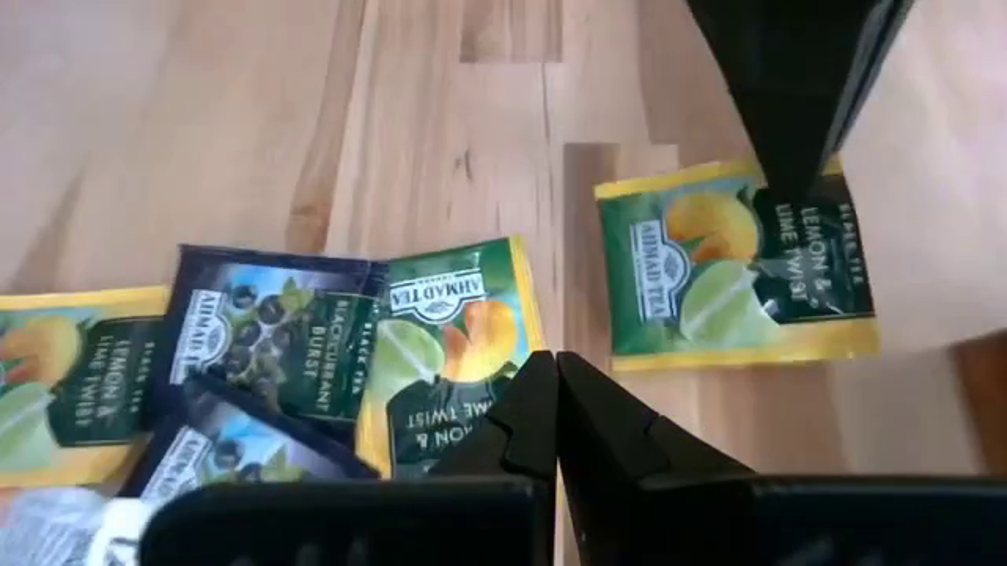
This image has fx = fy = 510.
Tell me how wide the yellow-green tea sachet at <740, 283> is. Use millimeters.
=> approx. 85 mm
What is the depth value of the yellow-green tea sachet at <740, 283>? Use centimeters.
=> approx. 17.3 cm
